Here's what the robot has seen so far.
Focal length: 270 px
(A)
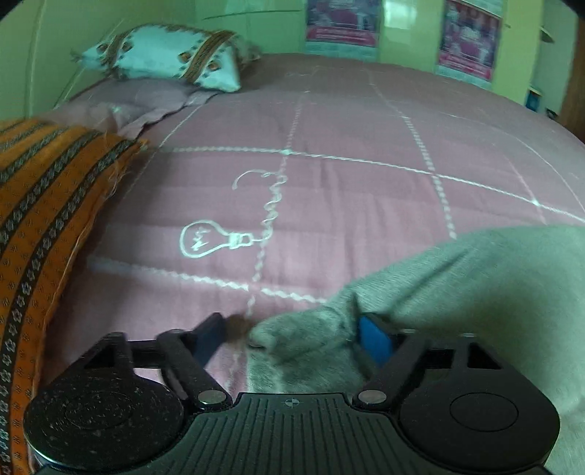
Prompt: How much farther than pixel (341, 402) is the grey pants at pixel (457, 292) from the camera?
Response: roughly 8.0 cm

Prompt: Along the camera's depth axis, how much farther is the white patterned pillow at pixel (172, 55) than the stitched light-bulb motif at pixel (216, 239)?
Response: roughly 18.3 cm

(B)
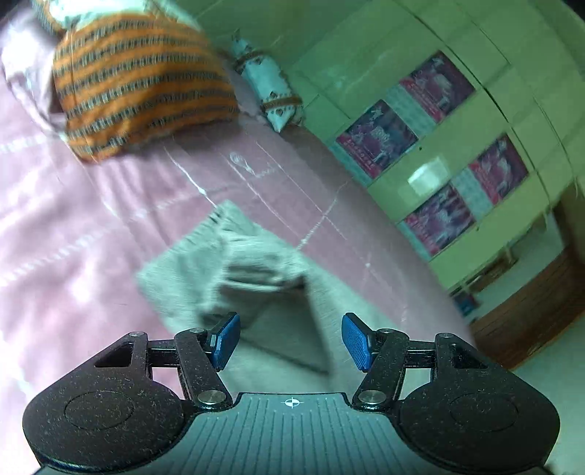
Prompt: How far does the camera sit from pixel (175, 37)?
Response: roughly 24.3 cm

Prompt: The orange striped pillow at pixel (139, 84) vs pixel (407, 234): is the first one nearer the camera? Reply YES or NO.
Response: YES

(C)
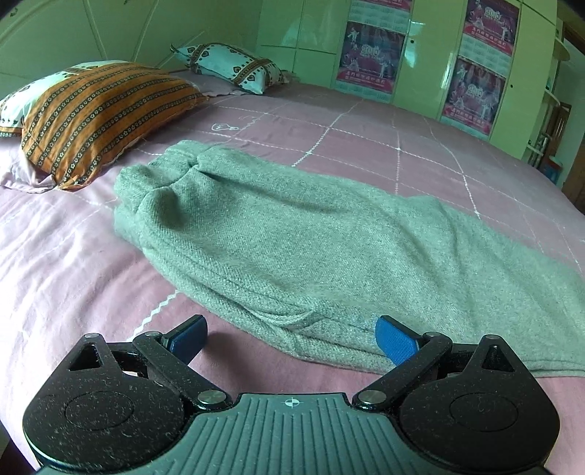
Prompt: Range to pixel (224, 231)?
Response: roughly 21.4 cm

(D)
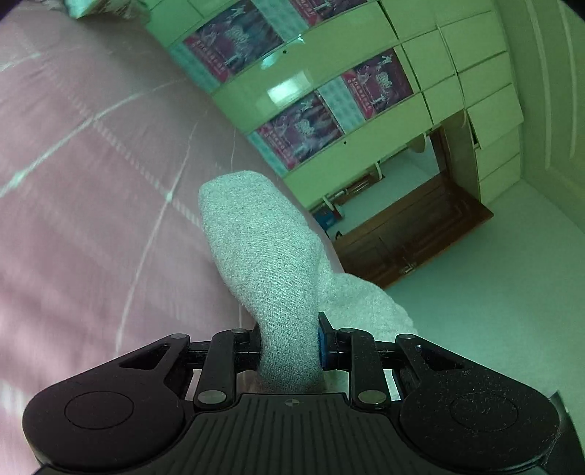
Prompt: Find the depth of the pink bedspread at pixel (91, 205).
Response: roughly 20.8 cm

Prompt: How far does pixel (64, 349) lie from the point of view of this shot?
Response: roughly 12.2 cm

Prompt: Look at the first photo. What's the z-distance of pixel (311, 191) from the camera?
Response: roughly 21.1 cm

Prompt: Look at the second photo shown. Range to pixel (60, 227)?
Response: roughly 14.6 cm

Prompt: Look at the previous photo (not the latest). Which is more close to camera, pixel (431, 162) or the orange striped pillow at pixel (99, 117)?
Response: the orange striped pillow at pixel (99, 117)

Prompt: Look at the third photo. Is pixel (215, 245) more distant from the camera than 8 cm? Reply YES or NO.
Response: YES

